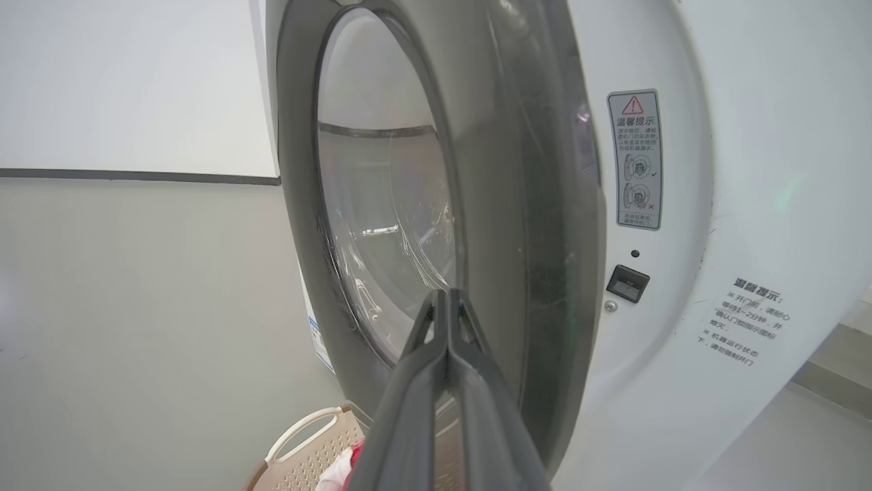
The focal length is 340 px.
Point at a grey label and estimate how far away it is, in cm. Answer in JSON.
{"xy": [634, 110], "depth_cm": 19.0}
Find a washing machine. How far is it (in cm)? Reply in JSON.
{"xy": [658, 168], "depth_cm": 19.1}
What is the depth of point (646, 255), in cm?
21.0
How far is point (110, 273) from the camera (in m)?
0.930
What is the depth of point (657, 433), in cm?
22.0
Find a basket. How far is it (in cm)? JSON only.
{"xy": [291, 471], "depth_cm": 44.1}
